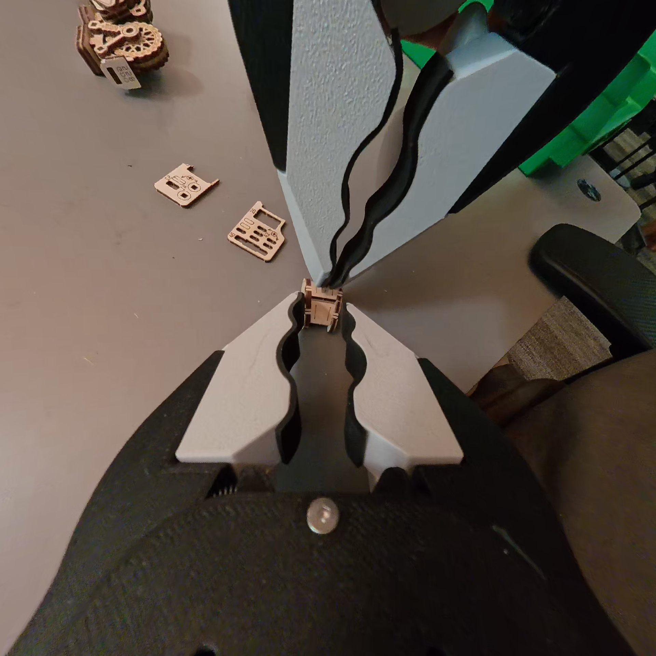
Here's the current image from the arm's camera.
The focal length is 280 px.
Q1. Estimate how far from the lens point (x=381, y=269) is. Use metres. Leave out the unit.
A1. 0.190

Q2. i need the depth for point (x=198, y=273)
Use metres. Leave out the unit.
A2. 0.152

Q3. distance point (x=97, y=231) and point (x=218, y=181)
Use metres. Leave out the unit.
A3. 0.074

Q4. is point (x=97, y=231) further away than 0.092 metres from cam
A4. yes

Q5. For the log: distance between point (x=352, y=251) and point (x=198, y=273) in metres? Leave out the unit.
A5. 0.088

